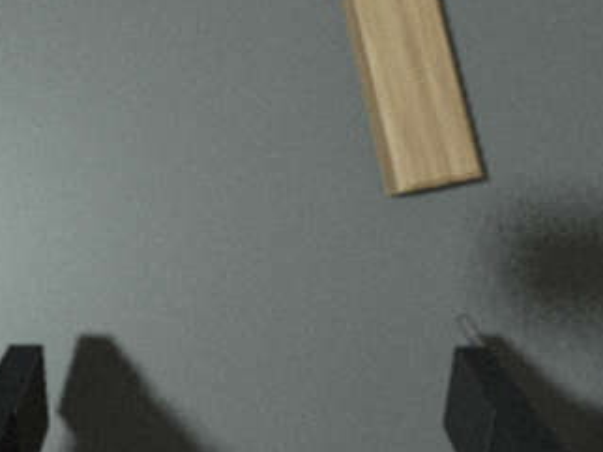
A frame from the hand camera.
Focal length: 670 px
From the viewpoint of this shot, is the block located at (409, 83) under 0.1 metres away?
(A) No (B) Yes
A
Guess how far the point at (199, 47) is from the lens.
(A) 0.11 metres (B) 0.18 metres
B
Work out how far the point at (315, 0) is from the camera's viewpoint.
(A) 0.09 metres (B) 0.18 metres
B
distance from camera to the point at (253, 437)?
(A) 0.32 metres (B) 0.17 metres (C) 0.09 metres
B
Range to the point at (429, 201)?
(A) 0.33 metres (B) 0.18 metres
B
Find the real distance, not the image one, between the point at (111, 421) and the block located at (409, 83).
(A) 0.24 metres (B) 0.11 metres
B
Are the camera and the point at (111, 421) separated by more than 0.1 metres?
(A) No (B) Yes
B
